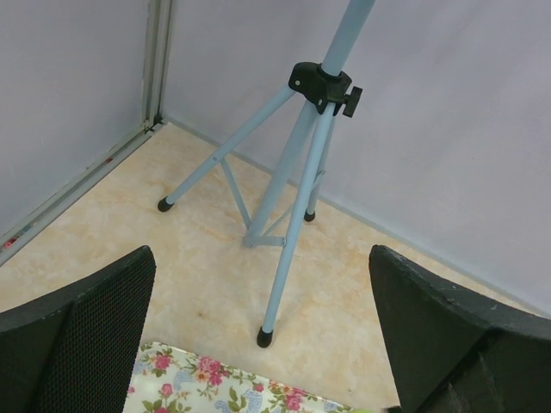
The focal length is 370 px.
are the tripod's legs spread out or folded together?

the legs are spread out.

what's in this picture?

a light blue metal tripod stand on a beige floor by pale walls, with a bit of floral fabric and two dark gripper fingers in the foreground.

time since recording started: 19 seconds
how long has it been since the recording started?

it's been 19 seconds.

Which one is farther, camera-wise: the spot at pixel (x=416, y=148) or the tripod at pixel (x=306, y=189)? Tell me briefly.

My answer is the spot at pixel (x=416, y=148).

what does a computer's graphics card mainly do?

it mainly renders images and video for the screen.

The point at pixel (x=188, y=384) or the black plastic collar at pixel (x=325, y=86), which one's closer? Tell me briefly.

Going with the black plastic collar.

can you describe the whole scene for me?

a light blue tripod stand with black feet and a black clamp stands on a beige, marbled floor in the corner of a space with pale grey walls. a piece of floral material with pink flowers shows along the bottom edge. two dark gripper fingers reach in from the left and right.

